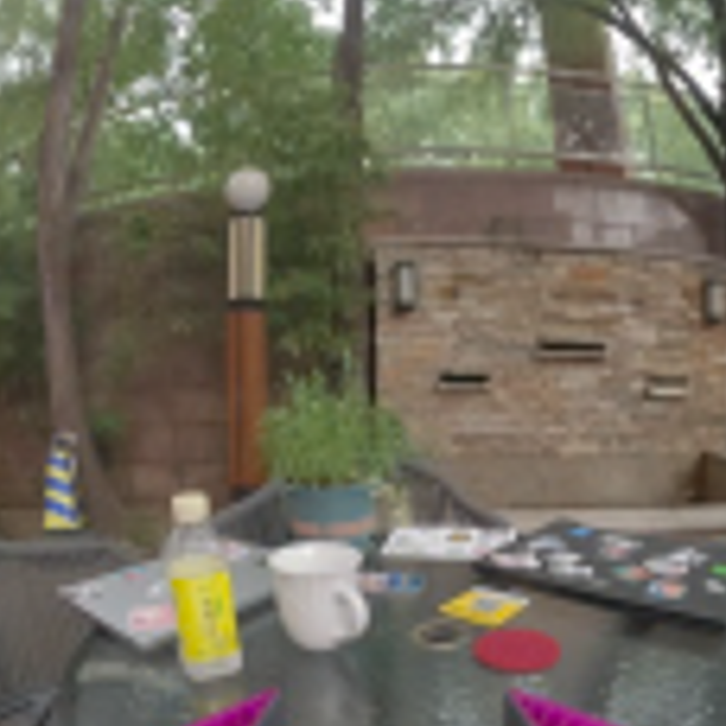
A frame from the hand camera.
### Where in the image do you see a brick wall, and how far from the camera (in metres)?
(550, 353), 3.59 m

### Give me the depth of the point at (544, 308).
3.59 m

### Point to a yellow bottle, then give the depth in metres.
(206, 589), 0.45 m

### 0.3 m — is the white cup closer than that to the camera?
no

